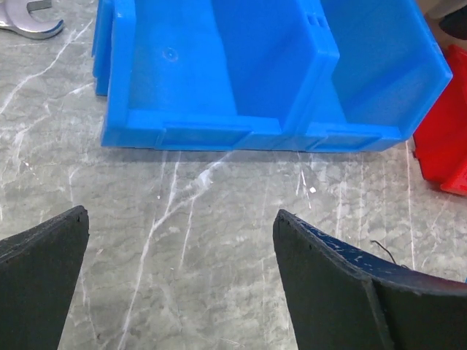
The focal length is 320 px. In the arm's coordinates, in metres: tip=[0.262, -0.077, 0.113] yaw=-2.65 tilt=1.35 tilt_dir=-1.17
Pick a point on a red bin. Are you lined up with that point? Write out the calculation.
Red bin: pixel (459, 134)
Spot straight below the gripper: (133, 254)
Gap right in the image: about 0.353 m
Gap up in the image: about 0.155 m
Image right, in the arm's axes = (cos(yaw), sin(yaw)) = (cos(-2.65), sin(-2.65)) = (-0.882, -0.472)
Image up, in the arm's axes = (-sin(yaw), cos(yaw)) = (0.472, -0.882)
Move = gap right * image right + gap up * image up = 0.353 * (-0.882, -0.472) + 0.155 * (0.472, -0.882) = (-0.238, -0.303) m
Goal = tip + move = (0.262, -0.077) + (-0.238, -0.303) = (0.024, -0.380) m
Distance to move = sqrt((-0.238)^2 + (-0.303)^2) = 0.385 m
Lined up (within 0.02 m)? 0.385 >= 0.02, so no
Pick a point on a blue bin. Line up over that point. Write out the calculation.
Blue bin: pixel (313, 76)
Spot straight below the gripper: (133, 254)
Gap right in the image: about 0.100 m
Gap up in the image: about 0.120 m
Image right, in the arm's axes = (cos(yaw), sin(yaw)) = (cos(-2.65), sin(-2.65)) = (-0.882, -0.472)
Image up, in the arm's axes = (-sin(yaw), cos(yaw)) = (0.472, -0.882)
Move = gap right * image right + gap up * image up = 0.100 * (-0.882, -0.472) + 0.120 * (0.472, -0.882) = (-0.032, -0.153) m
Goal = tip + move = (0.262, -0.077) + (-0.032, -0.153) = (0.230, -0.230) m
Distance to move = sqrt((-0.032)^2 + (-0.153)^2) = 0.156 m
Lined up before the move (within 0.02 m)? 0.156 >= 0.02, so no
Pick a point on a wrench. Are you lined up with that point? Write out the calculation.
Wrench: pixel (6, 14)
Spot straight below the gripper: (133, 254)
Gap right in the image: about -0.129 m
Gap up in the image: about 0.186 m
Image right, in the arm's axes = (cos(yaw), sin(yaw)) = (cos(-2.65), sin(-2.65)) = (-0.882, -0.472)
Image up, in the arm's axes = (-sin(yaw), cos(yaw)) = (0.472, -0.882)
Move = gap right * image right + gap up * image up = -0.129 * (-0.882, -0.472) + 0.186 * (0.472, -0.882) = (0.202, -0.103) m
Goal = tip + move = (0.262, -0.077) + (0.202, -0.103) = (0.464, -0.180) m
Distance to move = sqrt(0.202^2 + (-0.103)^2) = 0.227 m
Lined up (within 0.02 m)? 0.227 >= 0.02, so no
